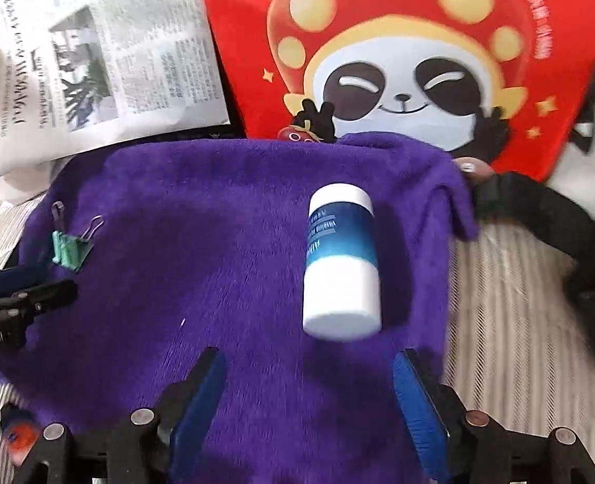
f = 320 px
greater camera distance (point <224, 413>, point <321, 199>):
point <321, 199>
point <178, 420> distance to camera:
6.7 cm
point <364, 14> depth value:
13.6 cm
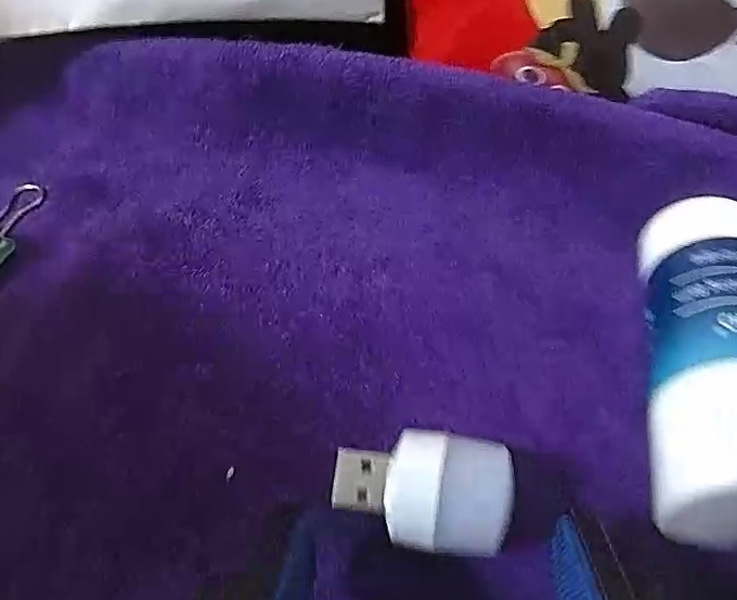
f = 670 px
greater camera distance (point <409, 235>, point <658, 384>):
point <409, 235>
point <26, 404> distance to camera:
16.9 cm
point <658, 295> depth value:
14.2 cm
